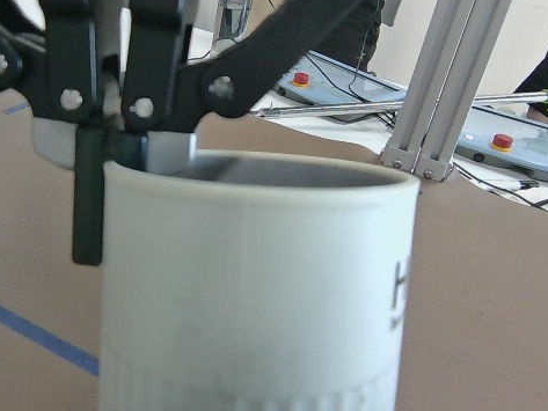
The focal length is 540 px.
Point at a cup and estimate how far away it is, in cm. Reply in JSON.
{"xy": [256, 266], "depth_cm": 9.7}
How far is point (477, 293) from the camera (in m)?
0.41
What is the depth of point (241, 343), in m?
0.10
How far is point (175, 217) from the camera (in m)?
0.10
